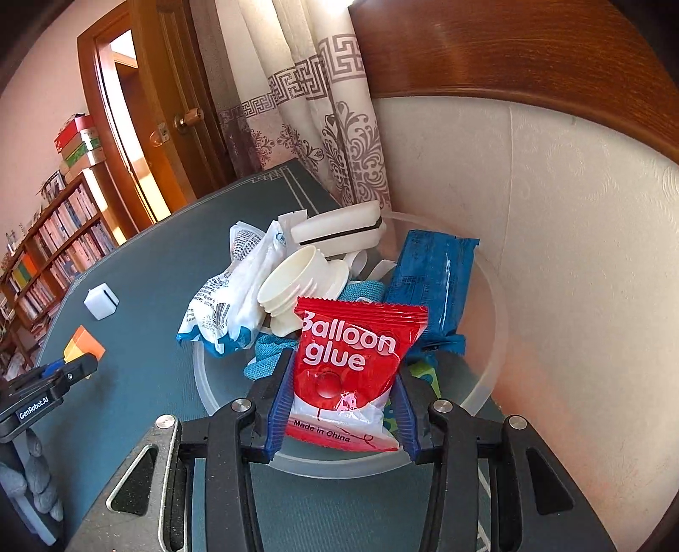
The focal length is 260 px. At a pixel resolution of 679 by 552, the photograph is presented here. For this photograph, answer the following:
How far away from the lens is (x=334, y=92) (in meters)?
0.20

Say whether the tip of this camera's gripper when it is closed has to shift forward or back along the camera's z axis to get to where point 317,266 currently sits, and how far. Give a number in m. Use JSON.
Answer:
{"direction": "forward", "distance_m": 0.020}

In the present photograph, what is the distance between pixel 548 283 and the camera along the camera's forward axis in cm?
11.9

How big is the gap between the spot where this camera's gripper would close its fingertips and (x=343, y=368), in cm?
2.6

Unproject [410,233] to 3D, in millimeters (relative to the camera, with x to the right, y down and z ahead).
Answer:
(49, -39, 178)

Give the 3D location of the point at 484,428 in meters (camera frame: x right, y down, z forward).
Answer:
(0.047, 0.046, 0.067)

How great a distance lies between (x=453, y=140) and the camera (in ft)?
0.51

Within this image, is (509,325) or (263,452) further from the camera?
(509,325)

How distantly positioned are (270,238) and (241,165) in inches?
33.12

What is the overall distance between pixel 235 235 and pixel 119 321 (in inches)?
10.28

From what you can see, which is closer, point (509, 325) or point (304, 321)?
point (304, 321)

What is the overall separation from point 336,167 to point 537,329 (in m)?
0.26

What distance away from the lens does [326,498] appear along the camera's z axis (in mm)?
113

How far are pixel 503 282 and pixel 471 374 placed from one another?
71 mm

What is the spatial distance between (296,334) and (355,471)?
0.279 ft

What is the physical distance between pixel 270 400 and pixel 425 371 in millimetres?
84

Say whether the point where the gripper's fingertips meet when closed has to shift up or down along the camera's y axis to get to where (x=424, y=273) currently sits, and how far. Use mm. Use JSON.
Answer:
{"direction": "up", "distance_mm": 45}

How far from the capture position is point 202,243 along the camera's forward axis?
1.211 feet

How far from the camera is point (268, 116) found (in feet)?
1.86

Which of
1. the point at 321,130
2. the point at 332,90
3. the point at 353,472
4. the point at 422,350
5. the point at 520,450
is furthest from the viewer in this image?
the point at 321,130

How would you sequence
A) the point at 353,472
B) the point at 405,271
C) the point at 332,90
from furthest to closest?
the point at 332,90, the point at 405,271, the point at 353,472

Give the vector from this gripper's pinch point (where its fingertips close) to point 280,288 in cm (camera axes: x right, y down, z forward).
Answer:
(-3.7, -3.6, 2.6)

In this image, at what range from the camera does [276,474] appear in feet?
0.42

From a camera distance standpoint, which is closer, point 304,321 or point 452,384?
point 304,321

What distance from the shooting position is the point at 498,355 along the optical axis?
122 millimetres

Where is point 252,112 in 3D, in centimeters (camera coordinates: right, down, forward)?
(-23.7, -47.3, 56.0)

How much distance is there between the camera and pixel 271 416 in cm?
7.5
